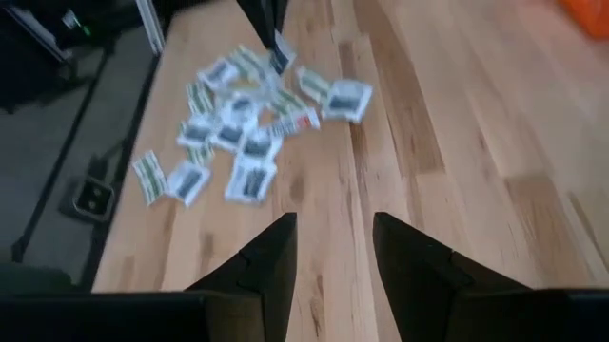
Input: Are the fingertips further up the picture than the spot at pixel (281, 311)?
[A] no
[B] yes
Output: [B]
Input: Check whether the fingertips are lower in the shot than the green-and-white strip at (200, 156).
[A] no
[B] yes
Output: [B]
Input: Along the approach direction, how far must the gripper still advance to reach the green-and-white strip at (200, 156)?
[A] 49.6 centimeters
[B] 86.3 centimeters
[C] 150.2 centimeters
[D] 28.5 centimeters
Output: [D]
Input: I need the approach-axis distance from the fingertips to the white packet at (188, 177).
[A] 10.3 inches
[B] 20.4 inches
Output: [A]
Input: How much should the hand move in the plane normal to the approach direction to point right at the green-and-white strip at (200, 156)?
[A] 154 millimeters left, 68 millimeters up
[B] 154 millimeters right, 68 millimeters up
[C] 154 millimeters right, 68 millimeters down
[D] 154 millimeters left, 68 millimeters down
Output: [D]
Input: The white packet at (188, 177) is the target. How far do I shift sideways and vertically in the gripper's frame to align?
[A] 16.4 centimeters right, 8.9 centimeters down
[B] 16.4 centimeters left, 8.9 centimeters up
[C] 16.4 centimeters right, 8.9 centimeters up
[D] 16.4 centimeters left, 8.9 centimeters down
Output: [D]
